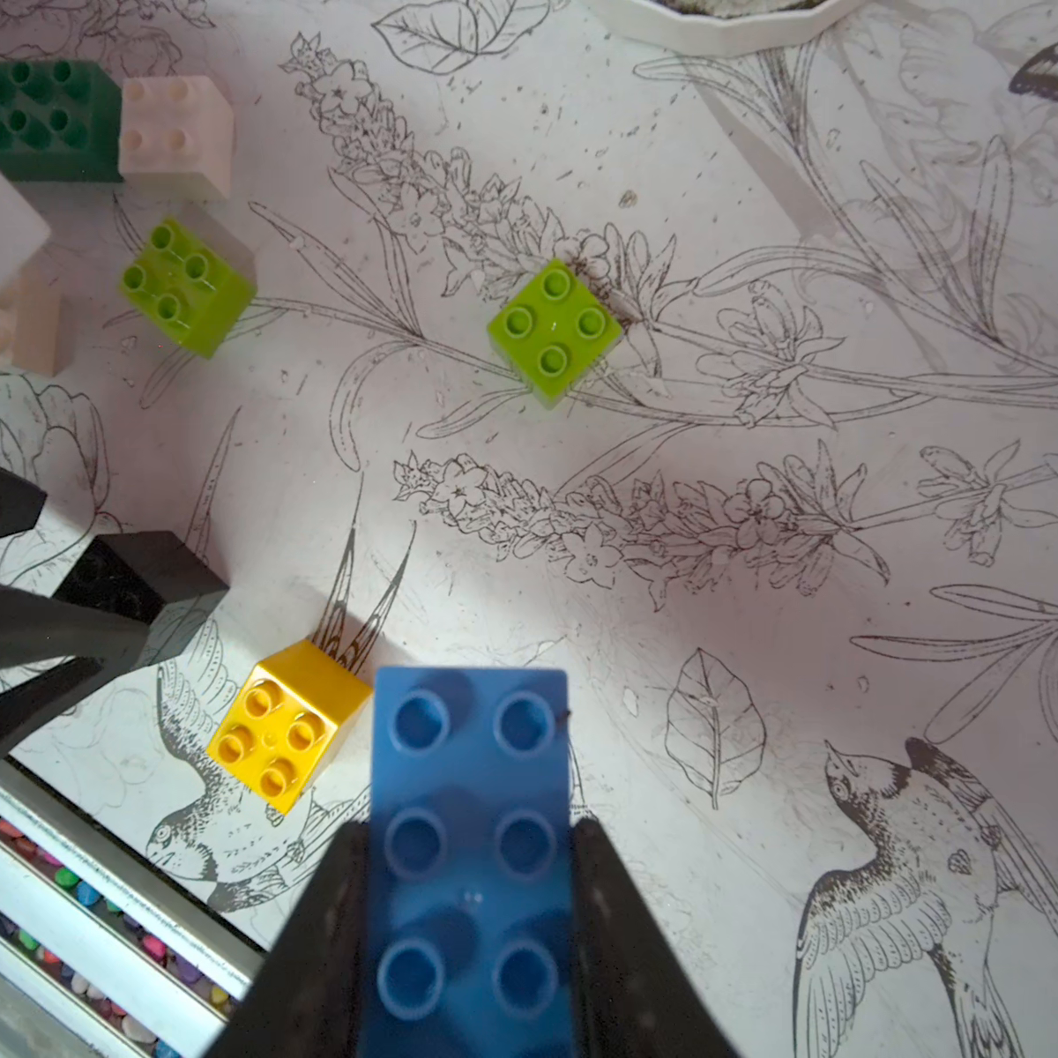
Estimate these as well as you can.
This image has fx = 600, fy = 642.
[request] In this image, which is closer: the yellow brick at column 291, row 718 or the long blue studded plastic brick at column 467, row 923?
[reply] I'd say the long blue studded plastic brick.
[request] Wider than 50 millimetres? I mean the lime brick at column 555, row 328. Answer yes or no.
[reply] No.
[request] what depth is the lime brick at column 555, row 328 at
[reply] Close to 191 millimetres.
